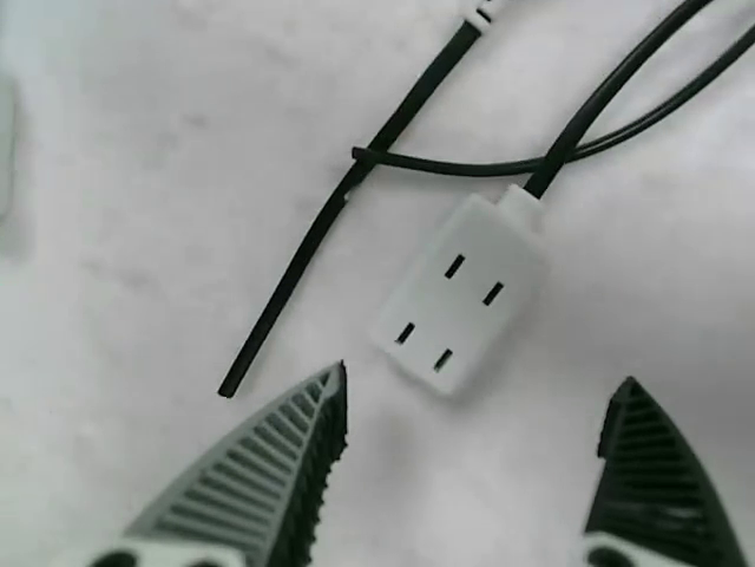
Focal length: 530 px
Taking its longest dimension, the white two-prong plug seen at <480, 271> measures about 6.4 cm.
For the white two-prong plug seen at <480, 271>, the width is 3.3 cm.
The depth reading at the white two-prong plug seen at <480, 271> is 15.8 cm.
